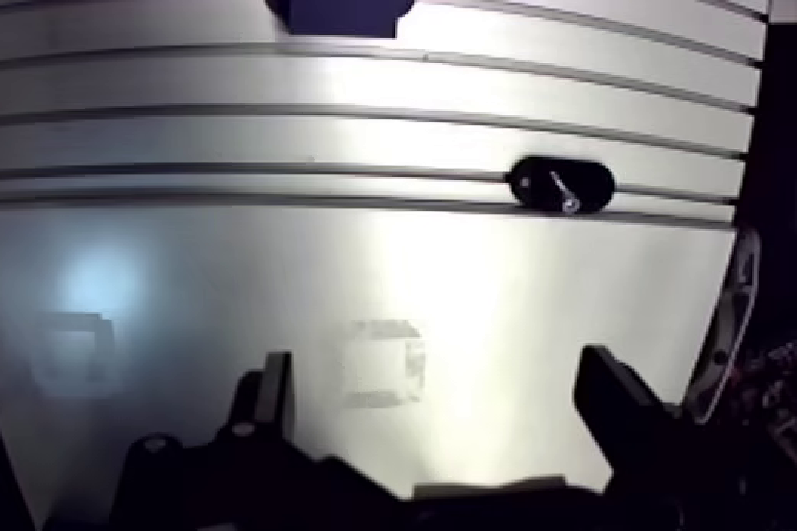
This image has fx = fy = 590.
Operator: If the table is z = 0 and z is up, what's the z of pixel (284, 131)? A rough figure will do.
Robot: About 0 cm
